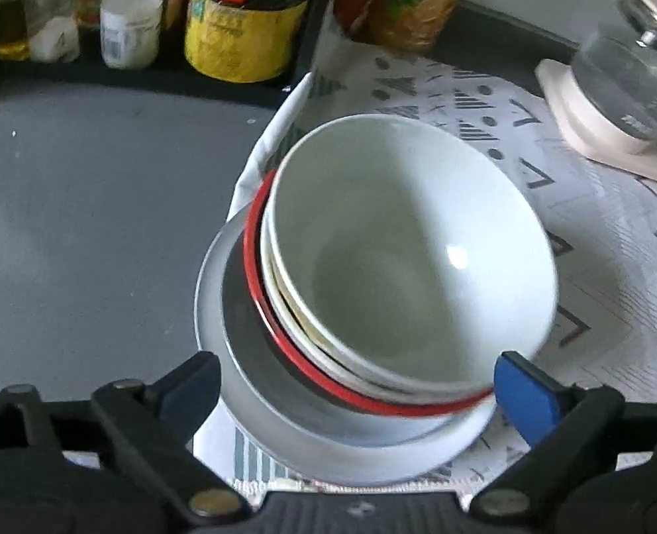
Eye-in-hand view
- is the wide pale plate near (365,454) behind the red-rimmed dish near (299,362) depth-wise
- Yes.
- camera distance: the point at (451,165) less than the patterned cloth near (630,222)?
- Yes.
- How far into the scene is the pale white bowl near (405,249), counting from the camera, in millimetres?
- 296 millimetres.
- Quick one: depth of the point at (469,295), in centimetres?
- 28.0 centimetres.
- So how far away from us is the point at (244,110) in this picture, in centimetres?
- 42.0 centimetres.
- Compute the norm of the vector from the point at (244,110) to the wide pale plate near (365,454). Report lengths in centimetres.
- 30.3 centimetres.
